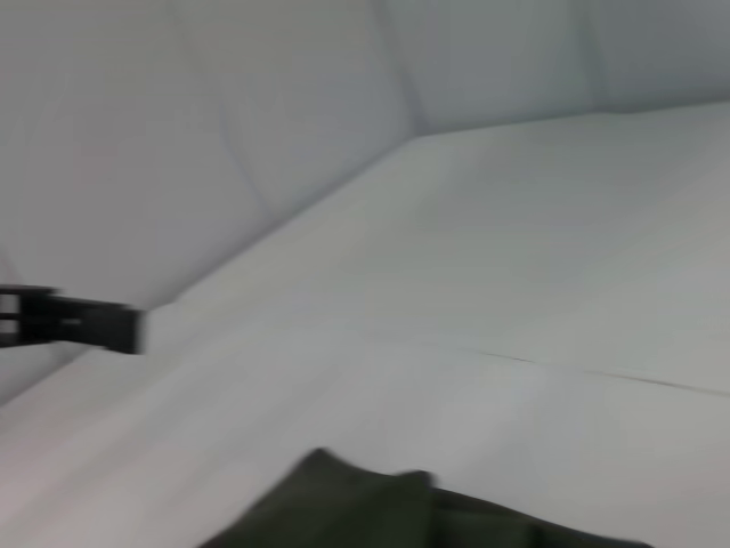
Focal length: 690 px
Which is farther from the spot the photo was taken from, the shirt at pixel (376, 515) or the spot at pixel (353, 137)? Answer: The spot at pixel (353, 137).
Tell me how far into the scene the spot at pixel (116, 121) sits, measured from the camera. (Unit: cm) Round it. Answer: About 96 cm.
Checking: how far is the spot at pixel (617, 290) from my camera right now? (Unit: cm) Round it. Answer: About 59 cm.
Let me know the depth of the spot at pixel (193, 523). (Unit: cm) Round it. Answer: About 51 cm.
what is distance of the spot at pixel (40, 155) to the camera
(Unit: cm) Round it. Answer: About 90 cm.
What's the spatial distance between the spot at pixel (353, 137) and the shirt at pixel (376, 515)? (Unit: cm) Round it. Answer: About 90 cm.
